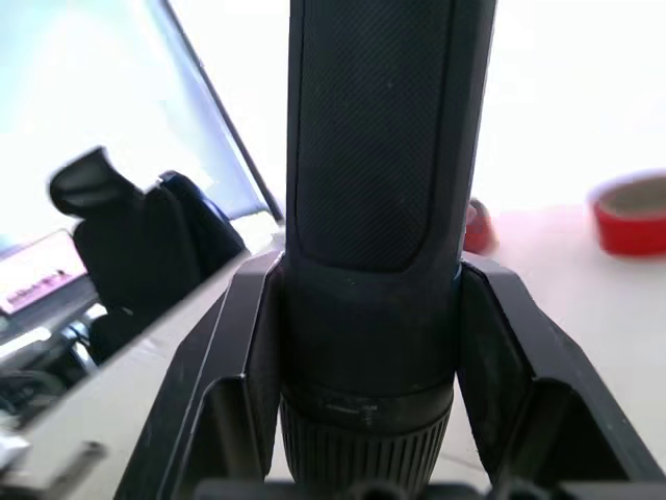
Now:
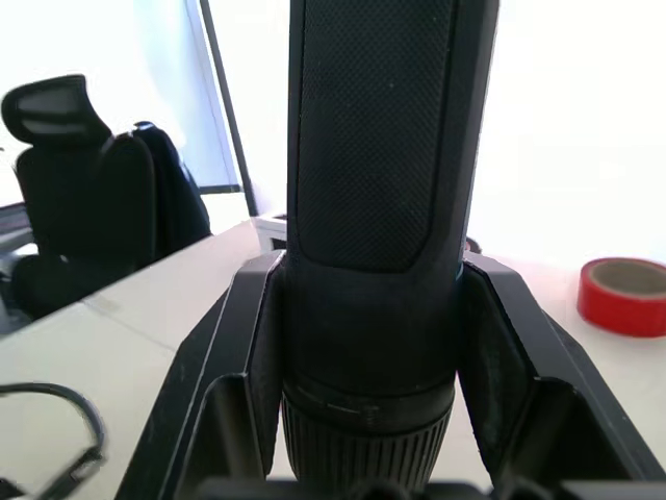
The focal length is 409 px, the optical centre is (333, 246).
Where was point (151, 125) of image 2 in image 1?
[174, 173]
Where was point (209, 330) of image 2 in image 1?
on the gripper
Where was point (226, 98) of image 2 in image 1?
[230, 129]
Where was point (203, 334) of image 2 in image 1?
on the gripper
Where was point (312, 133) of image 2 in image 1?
on the gripper
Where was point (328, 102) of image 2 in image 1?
on the gripper
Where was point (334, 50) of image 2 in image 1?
on the gripper
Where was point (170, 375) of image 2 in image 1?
on the gripper
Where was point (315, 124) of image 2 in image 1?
on the gripper
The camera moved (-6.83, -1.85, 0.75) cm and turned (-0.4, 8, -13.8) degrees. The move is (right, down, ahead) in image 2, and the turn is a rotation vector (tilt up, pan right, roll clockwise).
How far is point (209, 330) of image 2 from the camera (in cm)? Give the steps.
Match in image 1: it moves with the camera, so can't triangulate
Depth by eye ≈ 6.5 cm
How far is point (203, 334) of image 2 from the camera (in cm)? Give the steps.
Match in image 1: it moves with the camera, so can't triangulate
Depth by eye ≈ 6.5 cm
